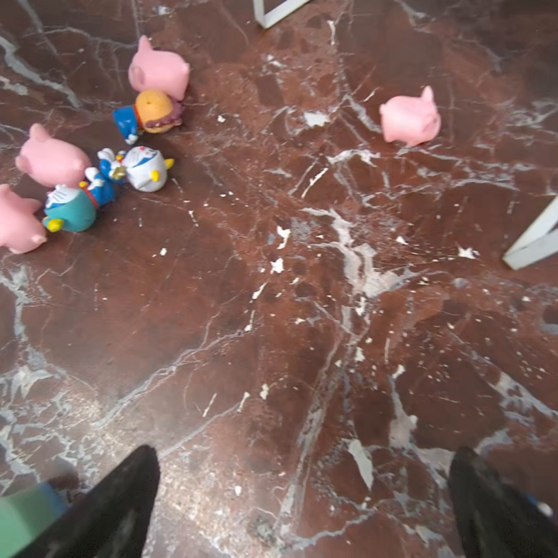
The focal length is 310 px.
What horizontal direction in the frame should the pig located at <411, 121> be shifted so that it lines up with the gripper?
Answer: left
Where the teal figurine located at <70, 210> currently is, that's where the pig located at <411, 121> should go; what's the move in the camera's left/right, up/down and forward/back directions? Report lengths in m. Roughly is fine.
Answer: 0.24 metres to the left, 0.07 metres down, 0.03 metres back
